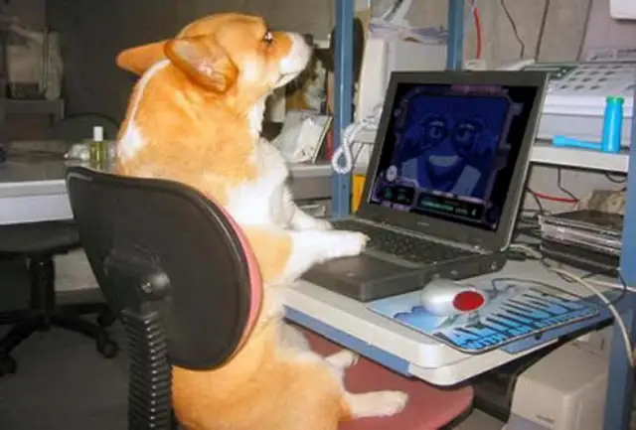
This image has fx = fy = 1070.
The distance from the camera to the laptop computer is 1.93m.
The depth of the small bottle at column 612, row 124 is 1.74m.
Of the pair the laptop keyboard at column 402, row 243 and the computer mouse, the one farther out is the laptop keyboard.
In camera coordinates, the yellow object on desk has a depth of 2.27m.
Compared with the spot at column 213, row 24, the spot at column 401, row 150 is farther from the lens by 0.32m.
